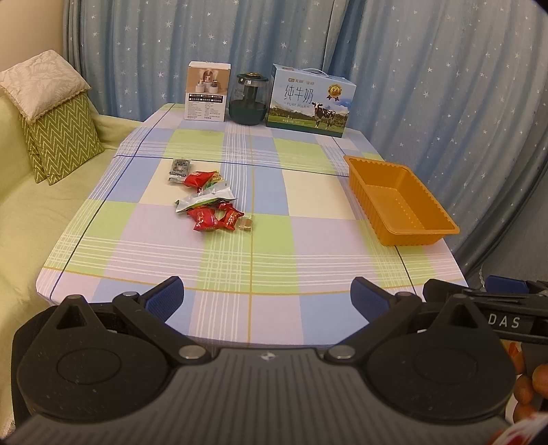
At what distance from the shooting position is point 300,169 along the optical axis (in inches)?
25.29

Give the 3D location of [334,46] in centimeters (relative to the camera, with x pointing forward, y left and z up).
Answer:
(79.8, -25.4, 65.0)

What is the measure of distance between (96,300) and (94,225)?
0.16 meters

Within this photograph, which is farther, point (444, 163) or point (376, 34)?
point (444, 163)

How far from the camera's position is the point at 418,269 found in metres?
0.44

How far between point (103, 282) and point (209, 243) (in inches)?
7.24

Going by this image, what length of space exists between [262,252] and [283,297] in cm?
9.0

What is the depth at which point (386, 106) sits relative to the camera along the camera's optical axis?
3.048 feet

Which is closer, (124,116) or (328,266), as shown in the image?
(328,266)

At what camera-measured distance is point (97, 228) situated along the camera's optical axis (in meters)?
0.39

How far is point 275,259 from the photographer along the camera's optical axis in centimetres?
41.3

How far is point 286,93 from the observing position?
0.76m

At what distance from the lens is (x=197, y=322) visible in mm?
309

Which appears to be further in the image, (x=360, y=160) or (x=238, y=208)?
(x=360, y=160)

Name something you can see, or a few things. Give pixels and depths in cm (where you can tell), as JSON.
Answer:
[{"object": "white product box", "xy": [207, 91], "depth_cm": 72.9}, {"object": "empty orange plastic tray", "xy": [400, 202], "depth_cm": 61.5}, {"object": "dark glass jar", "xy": [249, 99]}, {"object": "blue milk carton", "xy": [310, 102], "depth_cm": 78.3}]

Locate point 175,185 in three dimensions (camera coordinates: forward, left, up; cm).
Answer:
(51.4, 19.3, 6.6)

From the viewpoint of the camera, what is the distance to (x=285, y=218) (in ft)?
1.62

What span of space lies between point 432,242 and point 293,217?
321mm
